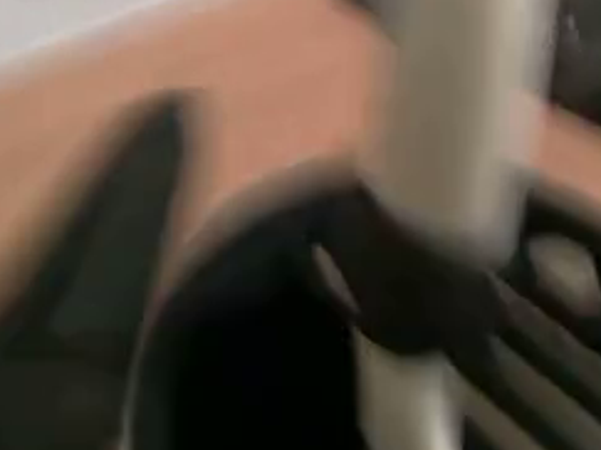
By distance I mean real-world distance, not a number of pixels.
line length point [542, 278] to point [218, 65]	54 cm.
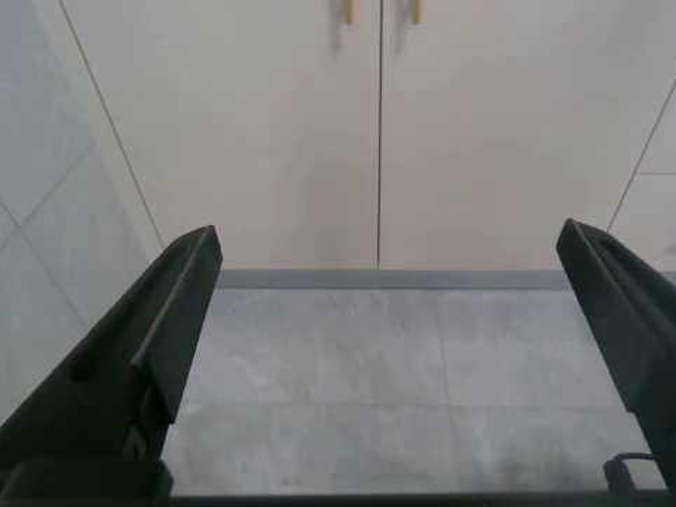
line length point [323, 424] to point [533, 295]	54 cm.
